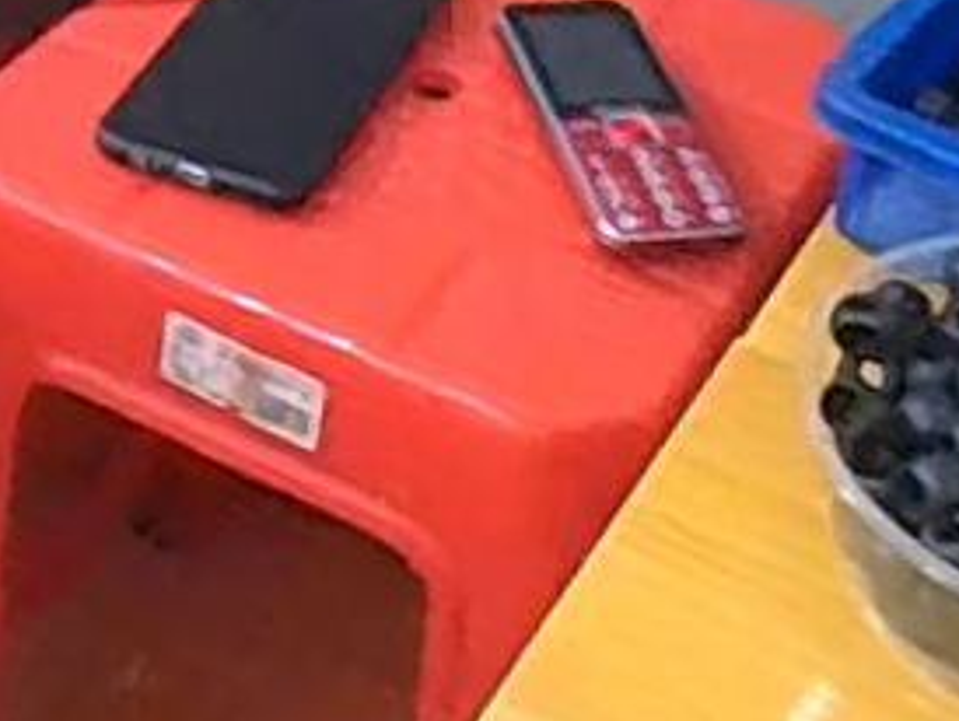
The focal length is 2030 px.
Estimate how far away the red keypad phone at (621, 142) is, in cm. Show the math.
Opposite edges: (558, 1), (683, 252)
Real size parallel to the image plane ≈ 9.7 cm
Size in the image = √((683 − 558)² + (252 − 1)²) = 280 px
Distance = focal length × real size / size in the image = 2030 × 9.7 / 280 = 70.3 cm
